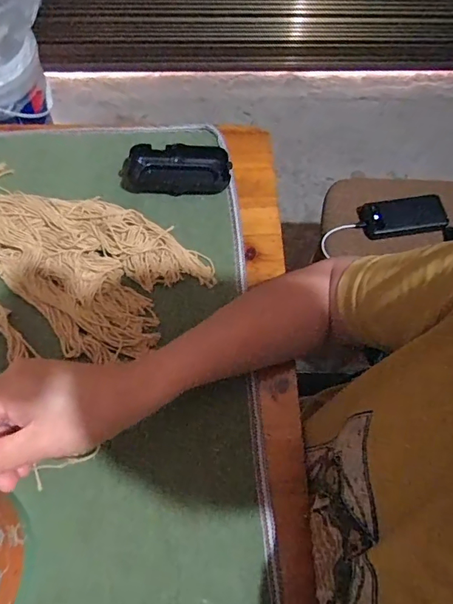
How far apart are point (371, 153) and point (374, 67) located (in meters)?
0.380

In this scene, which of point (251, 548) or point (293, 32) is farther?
point (293, 32)

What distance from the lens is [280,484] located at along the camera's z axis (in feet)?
1.234

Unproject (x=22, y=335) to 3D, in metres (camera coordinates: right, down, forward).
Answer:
(-0.193, 0.032, 0.405)

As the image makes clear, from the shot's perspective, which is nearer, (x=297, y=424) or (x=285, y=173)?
(x=297, y=424)

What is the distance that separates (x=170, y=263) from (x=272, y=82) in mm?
1369

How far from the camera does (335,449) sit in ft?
1.036

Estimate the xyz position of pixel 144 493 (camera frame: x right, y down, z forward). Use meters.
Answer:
(-0.070, 0.163, 0.363)

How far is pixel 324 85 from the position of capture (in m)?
1.571

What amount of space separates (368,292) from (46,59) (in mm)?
1614

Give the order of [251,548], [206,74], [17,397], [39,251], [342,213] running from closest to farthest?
1. [17,397]
2. [251,548]
3. [39,251]
4. [342,213]
5. [206,74]

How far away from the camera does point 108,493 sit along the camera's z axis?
364 millimetres

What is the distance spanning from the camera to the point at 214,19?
1.425m

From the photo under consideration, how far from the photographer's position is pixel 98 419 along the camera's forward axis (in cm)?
27.6

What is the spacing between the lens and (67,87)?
1.486 metres

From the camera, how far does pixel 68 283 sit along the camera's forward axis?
42.9 centimetres

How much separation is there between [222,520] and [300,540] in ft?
0.222

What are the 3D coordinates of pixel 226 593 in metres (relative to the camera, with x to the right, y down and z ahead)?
(0.000, 0.229, 0.336)

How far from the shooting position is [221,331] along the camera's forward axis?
0.342m

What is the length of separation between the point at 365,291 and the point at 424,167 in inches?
52.14

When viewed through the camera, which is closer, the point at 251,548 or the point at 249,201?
the point at 251,548

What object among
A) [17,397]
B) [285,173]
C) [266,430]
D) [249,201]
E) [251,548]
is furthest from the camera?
[285,173]

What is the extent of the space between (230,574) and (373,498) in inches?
5.81
